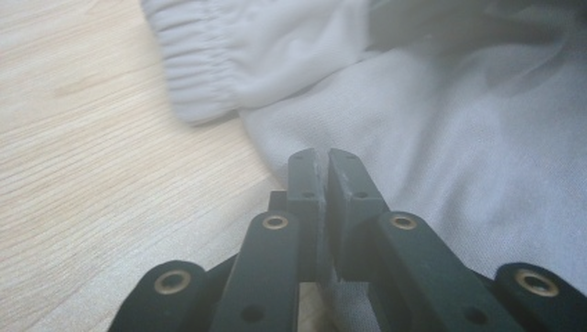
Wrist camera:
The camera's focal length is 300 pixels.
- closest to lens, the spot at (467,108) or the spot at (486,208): the spot at (486,208)
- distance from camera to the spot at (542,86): 12.7 centimetres
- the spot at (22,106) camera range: 13.6 centimetres
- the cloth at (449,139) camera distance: 10.9 centimetres
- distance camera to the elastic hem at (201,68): 10.4 centimetres
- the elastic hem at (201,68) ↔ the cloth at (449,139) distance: 9.2 centimetres
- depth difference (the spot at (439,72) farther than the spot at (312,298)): 4.6 centimetres
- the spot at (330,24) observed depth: 11.1 centimetres
